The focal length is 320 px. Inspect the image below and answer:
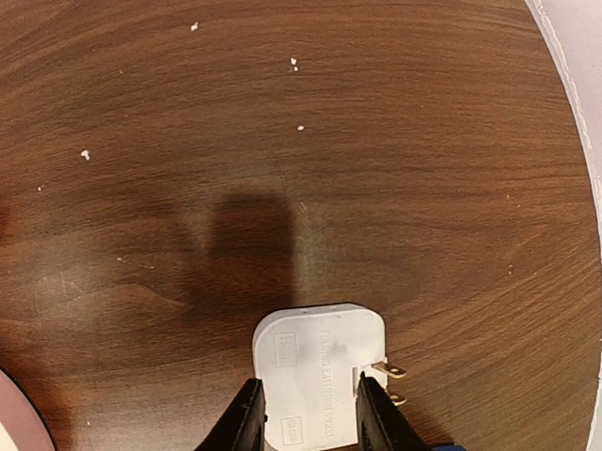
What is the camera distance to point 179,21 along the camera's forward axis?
0.140 m

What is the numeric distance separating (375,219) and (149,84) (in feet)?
0.426

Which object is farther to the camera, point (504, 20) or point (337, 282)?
point (504, 20)

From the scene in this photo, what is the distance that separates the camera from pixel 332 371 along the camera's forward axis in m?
0.119

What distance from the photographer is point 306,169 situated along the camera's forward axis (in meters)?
0.143

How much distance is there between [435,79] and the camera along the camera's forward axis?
15.9cm

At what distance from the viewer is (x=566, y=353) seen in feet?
0.524

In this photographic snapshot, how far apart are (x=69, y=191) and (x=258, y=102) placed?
4.04 inches

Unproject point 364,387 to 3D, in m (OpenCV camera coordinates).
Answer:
(0.017, 0.048, 0.085)

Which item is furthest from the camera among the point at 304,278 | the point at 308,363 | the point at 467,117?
the point at 467,117

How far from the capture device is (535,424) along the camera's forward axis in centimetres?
15.2

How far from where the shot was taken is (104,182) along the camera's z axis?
0.129 m

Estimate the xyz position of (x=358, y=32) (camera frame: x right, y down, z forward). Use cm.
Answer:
(3.0, -10.7, 15.4)

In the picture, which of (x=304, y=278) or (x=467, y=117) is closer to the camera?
(x=304, y=278)

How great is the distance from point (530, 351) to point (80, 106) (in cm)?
29.4

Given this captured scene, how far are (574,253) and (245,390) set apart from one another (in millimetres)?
223

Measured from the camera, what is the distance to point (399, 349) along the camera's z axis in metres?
0.142

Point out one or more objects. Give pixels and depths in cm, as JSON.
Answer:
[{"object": "white plug", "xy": [315, 362], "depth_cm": 11.9}, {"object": "bench", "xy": [282, 141], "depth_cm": 14.2}]
